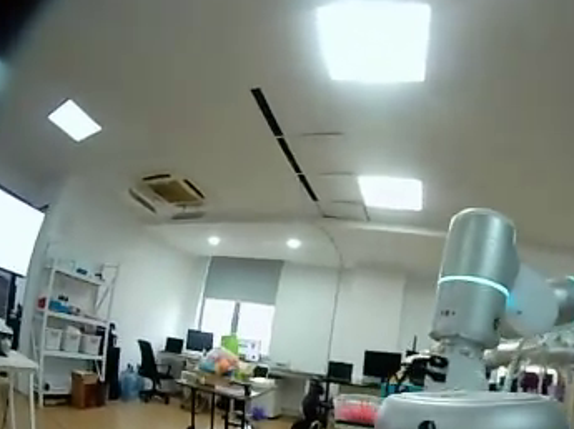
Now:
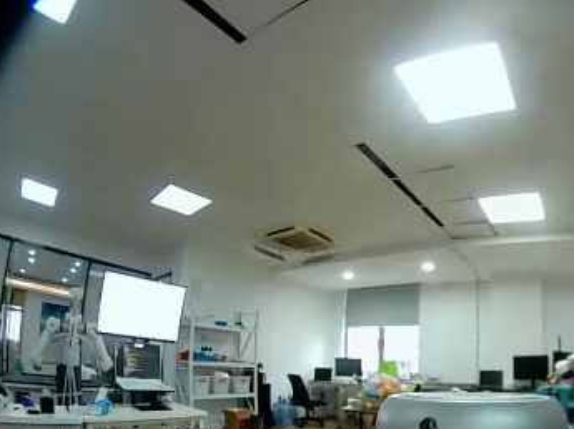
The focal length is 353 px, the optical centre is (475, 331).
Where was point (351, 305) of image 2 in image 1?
[212, 273]
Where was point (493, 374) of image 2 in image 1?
[342, 367]
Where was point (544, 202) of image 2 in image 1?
[425, 192]
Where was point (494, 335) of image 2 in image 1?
[349, 326]
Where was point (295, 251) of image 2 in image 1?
[167, 204]
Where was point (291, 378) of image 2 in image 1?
[142, 344]
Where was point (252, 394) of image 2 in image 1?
[100, 357]
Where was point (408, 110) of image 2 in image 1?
[314, 61]
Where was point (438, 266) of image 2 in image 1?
[304, 245]
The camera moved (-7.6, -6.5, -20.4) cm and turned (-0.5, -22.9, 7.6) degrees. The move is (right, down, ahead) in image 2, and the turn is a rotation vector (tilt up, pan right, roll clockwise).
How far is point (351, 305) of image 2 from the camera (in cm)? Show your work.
Same point in image 1: (212, 273)
Lens distortion: too large to triangulate
Estimated depth ≈ 589.7 cm
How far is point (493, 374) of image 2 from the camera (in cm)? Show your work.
Same point in image 1: (342, 367)
Lens distortion: too large to triangulate
Estimated depth ≈ 492.1 cm
